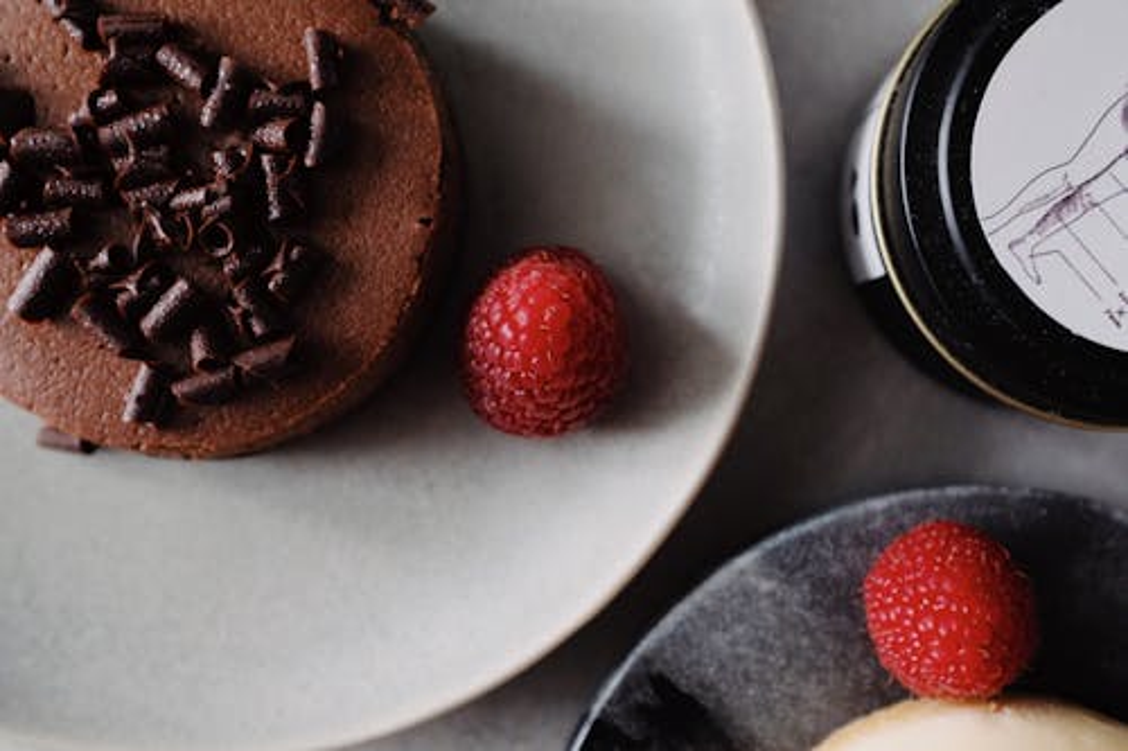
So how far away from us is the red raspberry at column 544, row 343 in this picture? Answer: 24.1 centimetres
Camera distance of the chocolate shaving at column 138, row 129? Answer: 23.8 centimetres
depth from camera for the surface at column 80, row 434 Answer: 24.9 centimetres
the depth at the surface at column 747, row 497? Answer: 27.7 centimetres
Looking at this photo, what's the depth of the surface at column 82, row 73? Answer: 24.2 centimetres
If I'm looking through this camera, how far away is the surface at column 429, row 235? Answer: 24.6 centimetres
